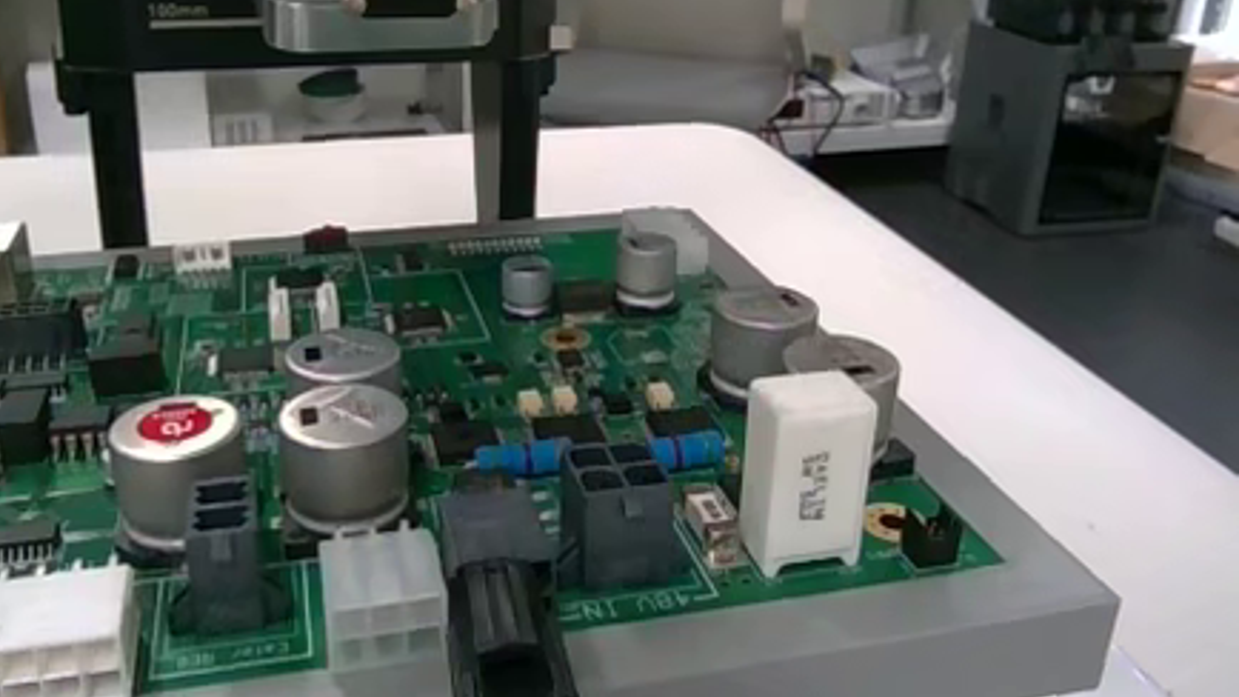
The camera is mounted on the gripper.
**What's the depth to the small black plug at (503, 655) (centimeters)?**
11.8 cm.

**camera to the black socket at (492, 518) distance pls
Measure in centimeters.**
13.9 cm.

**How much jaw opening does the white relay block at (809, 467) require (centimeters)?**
1.6 cm.

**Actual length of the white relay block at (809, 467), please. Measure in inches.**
1.0 in.

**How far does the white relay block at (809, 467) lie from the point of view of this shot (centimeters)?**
14.1 cm.

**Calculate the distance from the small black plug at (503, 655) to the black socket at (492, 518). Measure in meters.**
0.024 m.

